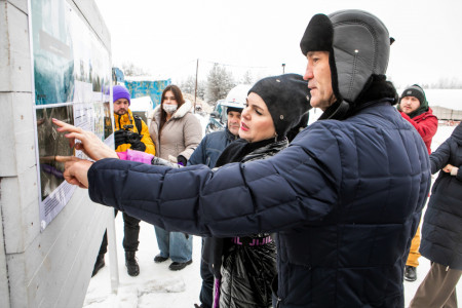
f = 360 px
If I drew a straight line from the metal post at pixel (113, 256) to the person wearing face mask at pixel (178, 150), how long would it be?
A. 218 cm
B. 47 cm
C. 101 cm
C
Am I right that the metal post at pixel (113, 256) is wider than 13 cm?
A. No
B. Yes
A
How much does the person in dark hat at pixel (426, 129) measure along its longest side?
A. 187 cm
B. 48 cm
C. 119 cm
D. 76 cm
A
Estimate the actual length of the person wearing face mask at pixel (178, 150).
A. 82 cm
B. 160 cm
B
The metal post at pixel (113, 256) or the person in dark hat at pixel (426, 129), farther from camera?
A. the person in dark hat
B. the metal post
A
